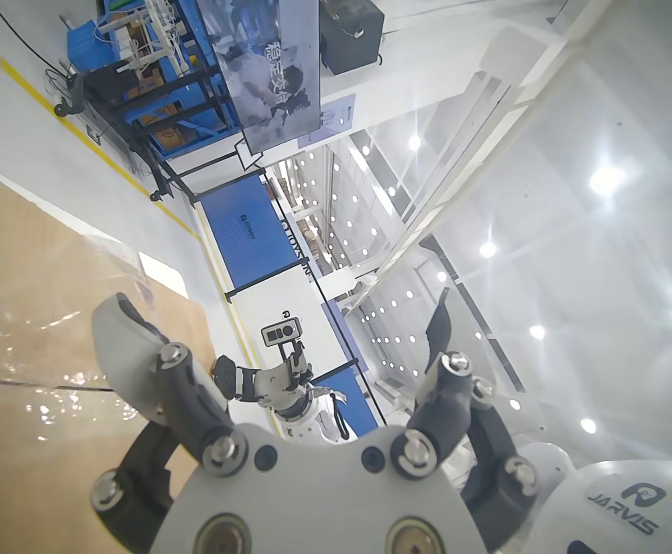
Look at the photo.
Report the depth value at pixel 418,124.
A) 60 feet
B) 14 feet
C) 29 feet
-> B) 14 feet
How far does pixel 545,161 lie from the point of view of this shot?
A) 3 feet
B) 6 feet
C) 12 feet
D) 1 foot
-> C) 12 feet
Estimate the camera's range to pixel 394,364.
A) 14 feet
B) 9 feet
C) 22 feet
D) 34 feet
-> C) 22 feet
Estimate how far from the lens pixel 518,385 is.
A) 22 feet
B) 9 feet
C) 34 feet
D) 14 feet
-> D) 14 feet
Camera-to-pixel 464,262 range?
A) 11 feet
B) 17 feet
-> B) 17 feet
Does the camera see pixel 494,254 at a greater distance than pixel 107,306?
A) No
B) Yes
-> B) Yes
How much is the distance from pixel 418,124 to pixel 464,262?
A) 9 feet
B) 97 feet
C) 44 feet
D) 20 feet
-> A) 9 feet
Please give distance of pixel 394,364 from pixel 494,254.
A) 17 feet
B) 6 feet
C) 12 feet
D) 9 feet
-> C) 12 feet
